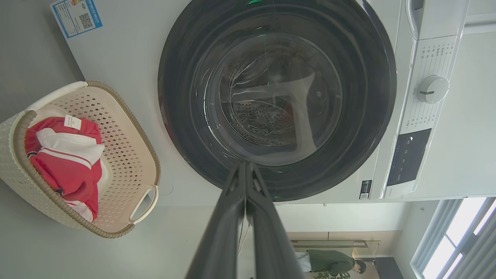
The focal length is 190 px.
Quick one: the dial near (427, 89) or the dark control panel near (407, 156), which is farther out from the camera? dark control panel
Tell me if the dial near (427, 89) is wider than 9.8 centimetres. no
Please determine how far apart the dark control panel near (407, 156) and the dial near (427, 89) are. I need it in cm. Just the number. 14.6
